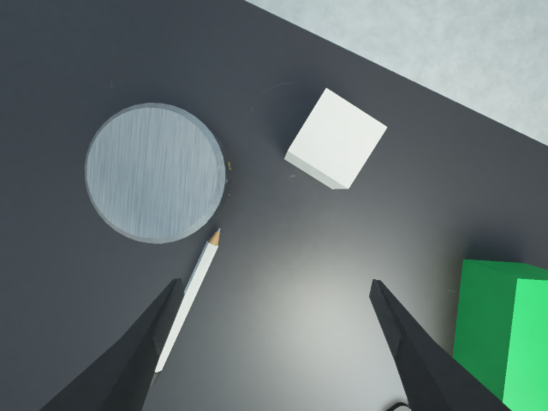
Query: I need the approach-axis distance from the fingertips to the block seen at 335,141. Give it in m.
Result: To be level with the block seen at 335,141, the gripper must still advance 0.049 metres.
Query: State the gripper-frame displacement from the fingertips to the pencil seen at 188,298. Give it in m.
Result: To land the fingertips on the pencil seen at 188,298, translate the gripper 0.062 metres left, 0.044 metres down and 0.034 metres forward.
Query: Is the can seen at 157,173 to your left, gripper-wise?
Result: Yes
